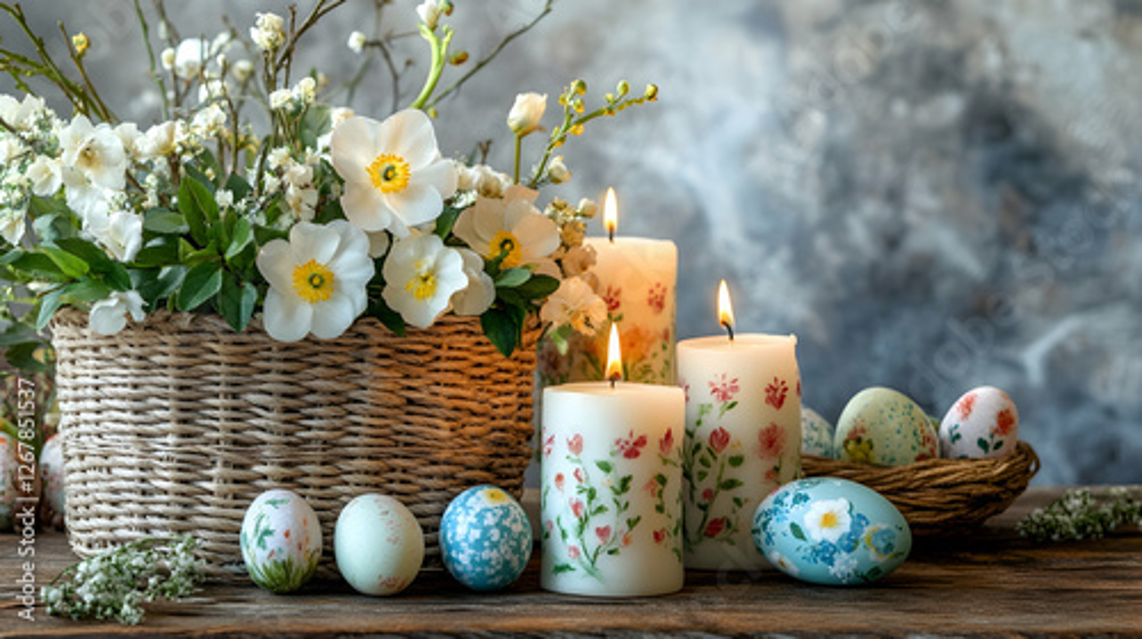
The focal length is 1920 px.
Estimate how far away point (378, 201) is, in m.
0.904
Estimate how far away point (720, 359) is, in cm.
99.7
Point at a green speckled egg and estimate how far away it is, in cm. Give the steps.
Pixel: (885, 430)
Edges: (837, 423), (937, 439)
Size in the image = √((937 - 837)² + (439 - 423)²) = 101 px
Real size ≈ 5.8 cm
Distance from the camera = focal length × real size / size in the image = 1920 × 5.8 / 101 = 110.3 cm
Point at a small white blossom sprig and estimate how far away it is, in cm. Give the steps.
Pixel: (126, 580)
Edges: (44, 603), (197, 560)
Size in the image = √((197 - 44)² + (603 - 560)²) = 159 px
Real size ≈ 7.5 cm
Distance from the camera = focal length × real size / size in the image = 1920 × 7.5 / 159 = 90.6 cm
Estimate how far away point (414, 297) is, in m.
0.912
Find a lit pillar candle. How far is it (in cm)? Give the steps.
Pixel: (736, 439)
Edges: (722, 569), (725, 284)
Size in the image = √((725 - 722)² + (569 - 284)²) = 285 px
Real size ≈ 14.9 cm
Distance from the camera = focal length × real size / size in the image = 1920 × 14.9 / 285 = 100.4 cm
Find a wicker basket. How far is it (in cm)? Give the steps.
Pixel: (277, 425)
Edges: (67, 439), (528, 411)
Size in the image = √((528 - 67)² + (439 - 411)²) = 462 px
Real size ≈ 22.8 cm
Distance from the camera = focal length × real size / size in the image = 1920 × 22.8 / 462 = 94.8 cm
